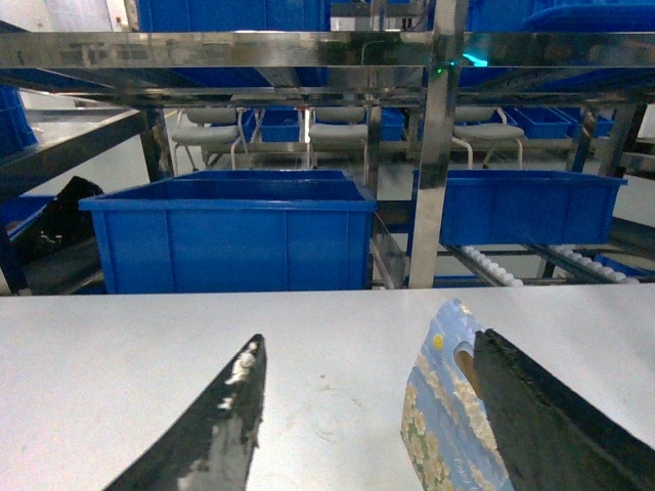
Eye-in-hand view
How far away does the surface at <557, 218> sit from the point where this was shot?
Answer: 103.1 centimetres
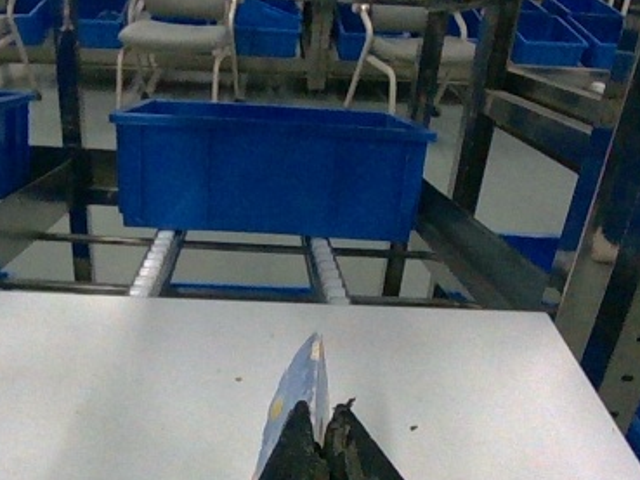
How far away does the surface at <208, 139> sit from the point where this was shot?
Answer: 98.6 centimetres
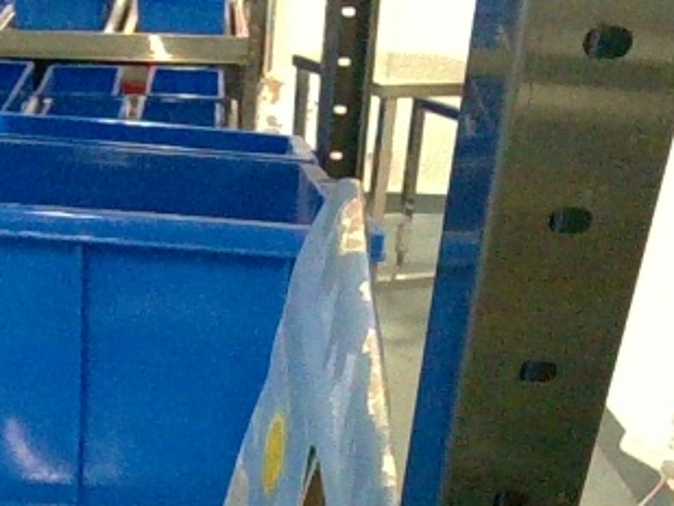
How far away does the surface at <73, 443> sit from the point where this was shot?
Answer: 41.5 centimetres
